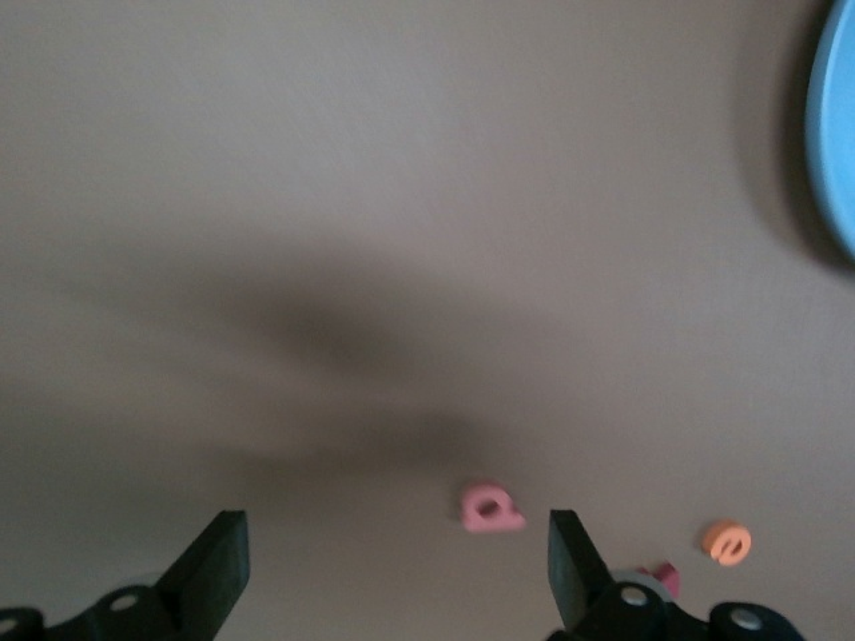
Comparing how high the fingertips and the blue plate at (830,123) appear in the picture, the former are lower.
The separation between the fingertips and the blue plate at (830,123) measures 259 mm.
